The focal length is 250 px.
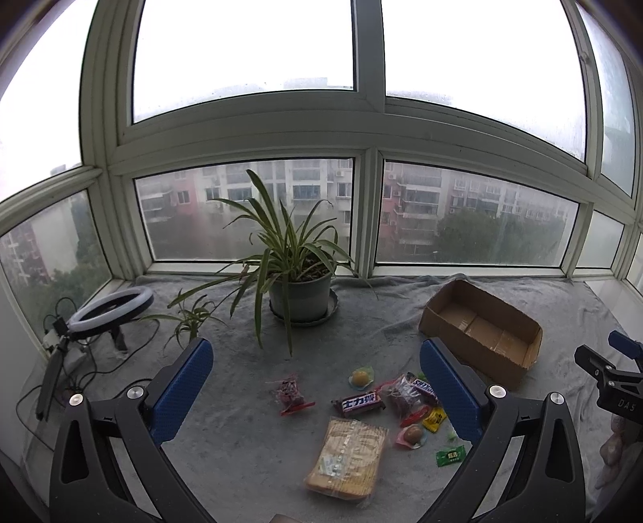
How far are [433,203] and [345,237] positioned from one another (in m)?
0.25

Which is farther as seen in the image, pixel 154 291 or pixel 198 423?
pixel 154 291

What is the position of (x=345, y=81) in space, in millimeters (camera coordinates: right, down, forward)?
(60, -390, 410)

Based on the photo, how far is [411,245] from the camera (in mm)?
632

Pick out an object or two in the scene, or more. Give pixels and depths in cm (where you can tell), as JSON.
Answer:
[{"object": "potted spider plant", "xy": [299, 290], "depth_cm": 43.8}, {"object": "ring light", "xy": [111, 310]}, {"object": "red-clipped bag", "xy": [290, 393], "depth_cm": 32.5}, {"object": "cracker pack", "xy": [348, 459], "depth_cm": 23.0}]

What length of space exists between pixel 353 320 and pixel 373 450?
29.3 cm

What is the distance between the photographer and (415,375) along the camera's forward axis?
0.38 m

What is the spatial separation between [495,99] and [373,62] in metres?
0.36

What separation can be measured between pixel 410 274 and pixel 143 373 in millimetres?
668

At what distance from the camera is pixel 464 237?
23.98 inches

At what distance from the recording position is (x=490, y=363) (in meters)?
0.33

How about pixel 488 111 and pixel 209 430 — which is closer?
pixel 209 430

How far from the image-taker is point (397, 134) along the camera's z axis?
0.43 metres

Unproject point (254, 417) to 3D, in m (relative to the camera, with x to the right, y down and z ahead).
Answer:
(-0.092, 0.225, 0.315)

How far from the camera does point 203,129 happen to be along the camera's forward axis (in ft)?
1.44

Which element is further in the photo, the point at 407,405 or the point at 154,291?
the point at 154,291

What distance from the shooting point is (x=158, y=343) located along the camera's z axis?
0.43m

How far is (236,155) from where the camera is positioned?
499mm
